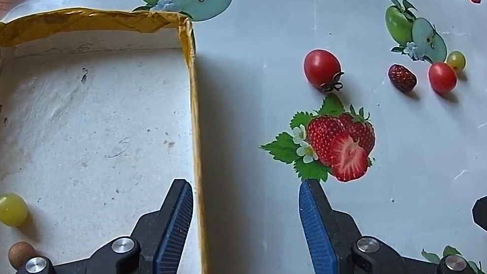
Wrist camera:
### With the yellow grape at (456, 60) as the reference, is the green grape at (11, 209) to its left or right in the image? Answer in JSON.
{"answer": "left"}

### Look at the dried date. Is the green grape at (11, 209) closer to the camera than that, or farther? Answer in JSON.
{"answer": "closer"}

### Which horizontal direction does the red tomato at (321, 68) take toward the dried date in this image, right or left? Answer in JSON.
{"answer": "right"}

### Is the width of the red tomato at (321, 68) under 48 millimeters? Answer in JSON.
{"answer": true}

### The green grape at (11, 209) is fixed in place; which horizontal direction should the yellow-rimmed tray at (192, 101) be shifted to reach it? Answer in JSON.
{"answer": "left"}

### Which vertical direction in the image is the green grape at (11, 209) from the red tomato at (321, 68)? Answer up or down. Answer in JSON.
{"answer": "down"}

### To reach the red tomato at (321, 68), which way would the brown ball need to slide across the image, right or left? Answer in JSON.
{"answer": "right"}

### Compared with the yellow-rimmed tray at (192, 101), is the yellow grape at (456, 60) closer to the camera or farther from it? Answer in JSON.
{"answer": "farther"}

